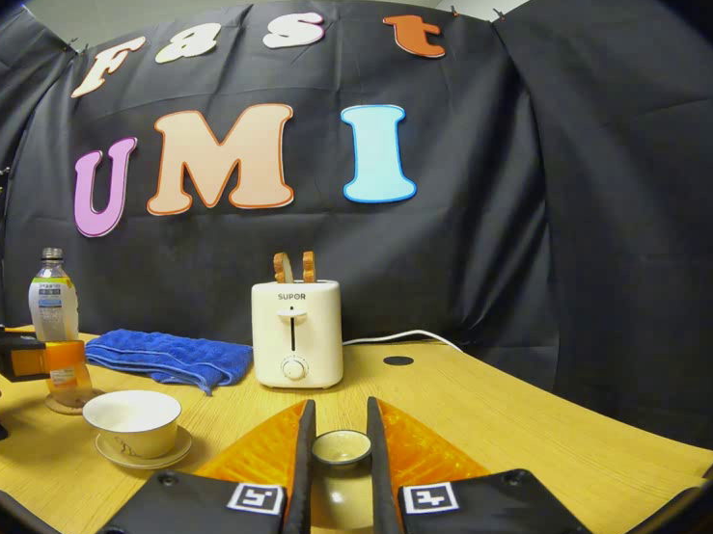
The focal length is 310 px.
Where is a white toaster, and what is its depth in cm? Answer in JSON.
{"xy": [294, 307], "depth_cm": 41.6}
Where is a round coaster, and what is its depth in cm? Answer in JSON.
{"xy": [183, 440], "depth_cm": 21.1}
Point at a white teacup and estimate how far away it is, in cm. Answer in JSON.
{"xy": [132, 416], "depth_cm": 19.7}
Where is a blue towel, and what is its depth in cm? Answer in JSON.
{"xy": [205, 363], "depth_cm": 44.8}
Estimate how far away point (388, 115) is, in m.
0.743
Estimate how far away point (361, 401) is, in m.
0.380
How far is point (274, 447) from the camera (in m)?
0.095
